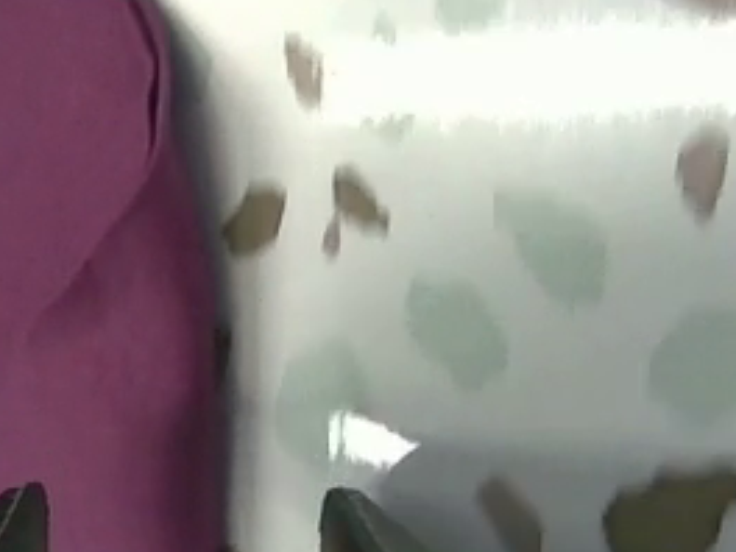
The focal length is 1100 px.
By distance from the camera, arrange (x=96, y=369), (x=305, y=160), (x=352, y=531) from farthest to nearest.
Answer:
(x=96, y=369) → (x=305, y=160) → (x=352, y=531)

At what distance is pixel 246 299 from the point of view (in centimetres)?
16.1

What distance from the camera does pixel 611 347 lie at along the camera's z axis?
0.127 meters

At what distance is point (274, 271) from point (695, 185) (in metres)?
0.060

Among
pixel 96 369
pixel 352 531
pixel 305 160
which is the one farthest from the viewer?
pixel 96 369

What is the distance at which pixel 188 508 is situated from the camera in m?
0.167

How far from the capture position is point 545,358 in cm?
13.2

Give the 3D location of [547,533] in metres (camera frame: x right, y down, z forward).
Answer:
(0.022, 0.031, 0.136)

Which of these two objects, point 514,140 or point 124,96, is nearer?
point 514,140

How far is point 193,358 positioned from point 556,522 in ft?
0.190

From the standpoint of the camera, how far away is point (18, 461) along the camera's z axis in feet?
0.615

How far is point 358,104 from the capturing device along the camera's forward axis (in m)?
0.143

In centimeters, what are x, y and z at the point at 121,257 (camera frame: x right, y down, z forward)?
(-3.7, -0.3, 16.4)

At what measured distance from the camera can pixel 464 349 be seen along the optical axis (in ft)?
0.456

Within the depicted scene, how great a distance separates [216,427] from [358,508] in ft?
0.138

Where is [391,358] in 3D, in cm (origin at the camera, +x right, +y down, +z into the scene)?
(0.3, 1.1, 14.6)

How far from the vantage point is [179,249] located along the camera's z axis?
15.9cm

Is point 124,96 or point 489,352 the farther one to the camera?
point 124,96

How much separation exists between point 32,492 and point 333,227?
0.053m

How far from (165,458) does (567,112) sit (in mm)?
80

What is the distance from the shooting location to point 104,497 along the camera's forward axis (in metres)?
0.172

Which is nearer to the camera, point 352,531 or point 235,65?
point 352,531
